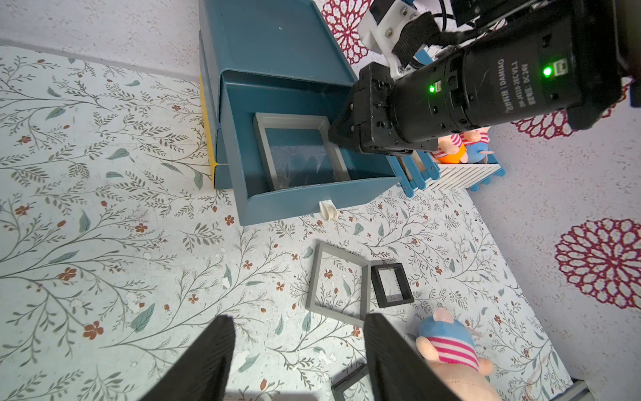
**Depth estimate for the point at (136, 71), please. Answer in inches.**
It's roughly 18in from the lens.

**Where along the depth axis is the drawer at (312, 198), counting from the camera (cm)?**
Roughly 23cm.

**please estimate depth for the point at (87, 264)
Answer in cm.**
Maybe 29cm.

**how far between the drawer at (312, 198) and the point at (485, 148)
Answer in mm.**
About 607mm, straight-line.

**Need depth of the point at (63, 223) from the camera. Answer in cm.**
It's 30cm away.

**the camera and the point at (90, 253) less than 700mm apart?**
Yes

